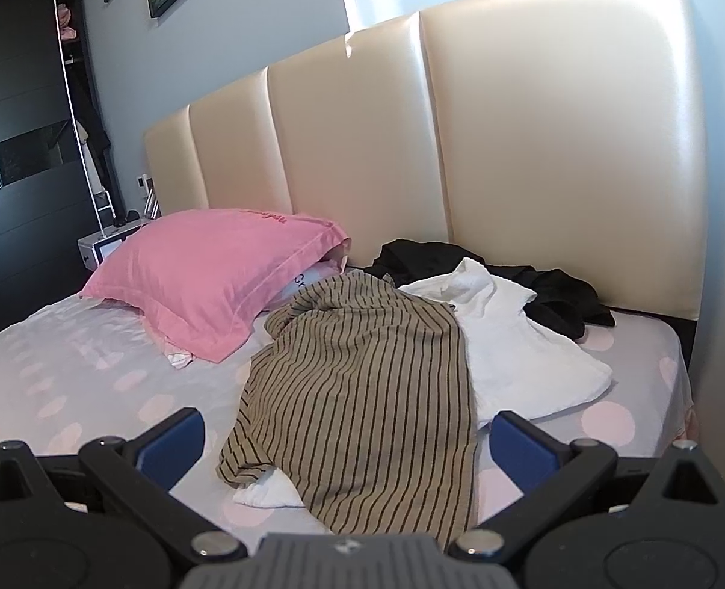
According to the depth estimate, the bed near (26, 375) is 78 cm from the camera.
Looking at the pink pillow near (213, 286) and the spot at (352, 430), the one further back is the pink pillow near (213, 286).
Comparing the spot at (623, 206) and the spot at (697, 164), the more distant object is the spot at (623, 206).
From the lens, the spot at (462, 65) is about 62 cm away.
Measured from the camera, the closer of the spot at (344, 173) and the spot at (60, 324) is the spot at (344, 173).
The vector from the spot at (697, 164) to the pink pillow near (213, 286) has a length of 81 cm.
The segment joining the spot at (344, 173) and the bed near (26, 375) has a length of 83 cm.
